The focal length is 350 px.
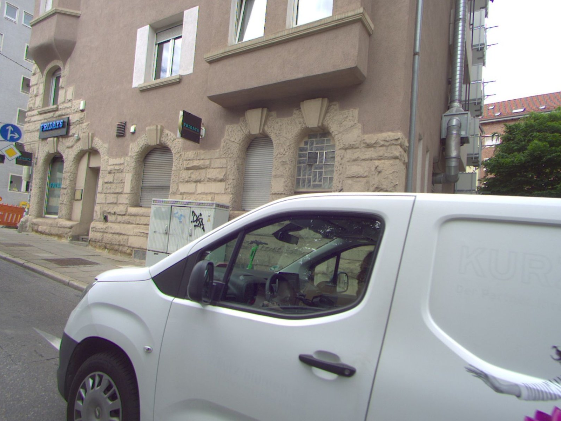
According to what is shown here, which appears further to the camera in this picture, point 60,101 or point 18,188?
point 18,188

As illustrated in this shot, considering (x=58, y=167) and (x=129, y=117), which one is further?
(x=58, y=167)

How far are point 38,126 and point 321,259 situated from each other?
14504 millimetres

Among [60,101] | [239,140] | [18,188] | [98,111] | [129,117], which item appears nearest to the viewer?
[239,140]

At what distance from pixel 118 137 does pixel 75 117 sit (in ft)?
8.66

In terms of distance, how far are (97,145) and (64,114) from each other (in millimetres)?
2509

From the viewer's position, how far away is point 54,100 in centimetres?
1372

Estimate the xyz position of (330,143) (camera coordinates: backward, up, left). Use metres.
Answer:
(-7.14, 1.32, -1.03)

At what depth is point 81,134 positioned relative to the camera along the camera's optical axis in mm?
11599

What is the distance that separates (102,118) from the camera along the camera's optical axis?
11207 mm

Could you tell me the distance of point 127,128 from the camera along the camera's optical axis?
10.4 metres

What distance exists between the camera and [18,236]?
1163cm

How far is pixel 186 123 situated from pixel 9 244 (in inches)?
247

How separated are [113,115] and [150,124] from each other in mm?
1870

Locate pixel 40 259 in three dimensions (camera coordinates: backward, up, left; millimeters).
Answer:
(-8075, -1120, 5636)

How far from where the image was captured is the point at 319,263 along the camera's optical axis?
3.20m

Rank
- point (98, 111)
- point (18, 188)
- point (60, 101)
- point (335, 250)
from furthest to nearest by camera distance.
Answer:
point (18, 188)
point (60, 101)
point (98, 111)
point (335, 250)

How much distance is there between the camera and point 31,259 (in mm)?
7964

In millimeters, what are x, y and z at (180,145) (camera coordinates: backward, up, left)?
(-9152, 1654, 2632)

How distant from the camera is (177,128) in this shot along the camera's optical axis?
9.33m

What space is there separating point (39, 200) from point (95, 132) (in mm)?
4014

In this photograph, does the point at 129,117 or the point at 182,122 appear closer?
the point at 182,122

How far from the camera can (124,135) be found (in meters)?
10.5
